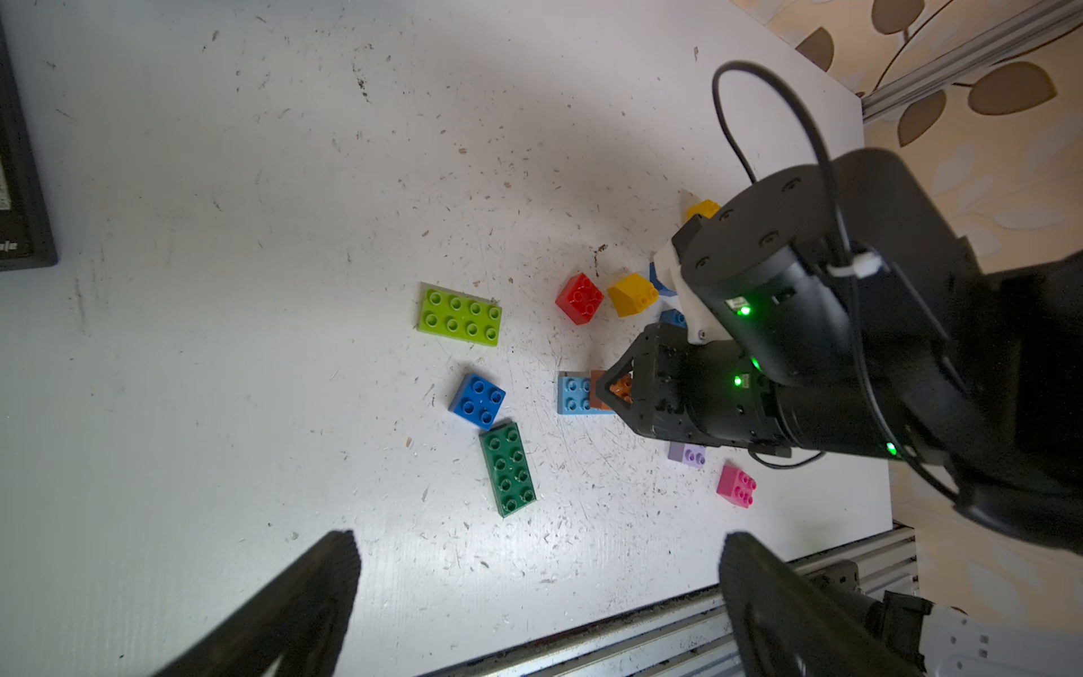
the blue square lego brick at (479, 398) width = 35 mm
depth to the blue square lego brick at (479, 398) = 289 mm
